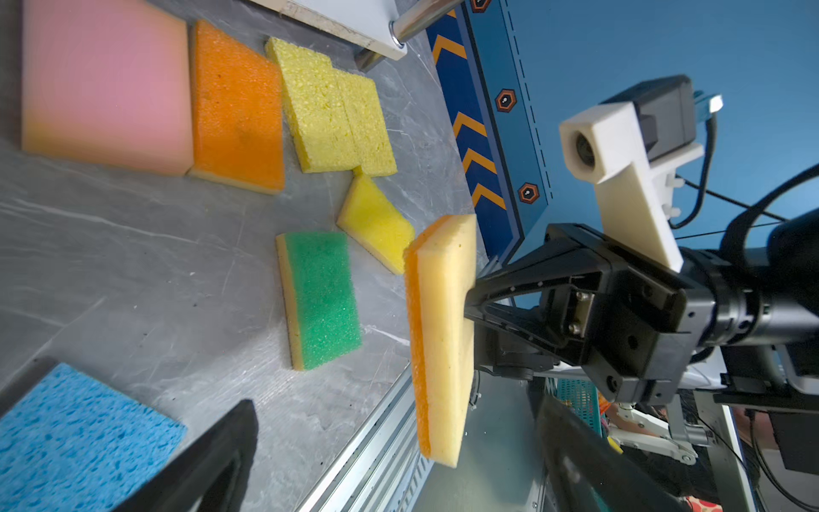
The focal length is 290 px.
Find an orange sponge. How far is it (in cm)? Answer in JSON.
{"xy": [237, 80], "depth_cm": 23.6}
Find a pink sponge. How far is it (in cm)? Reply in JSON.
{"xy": [106, 82], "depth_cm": 16.4}
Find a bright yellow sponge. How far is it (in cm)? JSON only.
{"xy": [371, 219], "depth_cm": 34.6}
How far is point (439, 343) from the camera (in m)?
0.13
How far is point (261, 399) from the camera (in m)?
0.23
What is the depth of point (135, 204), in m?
0.19
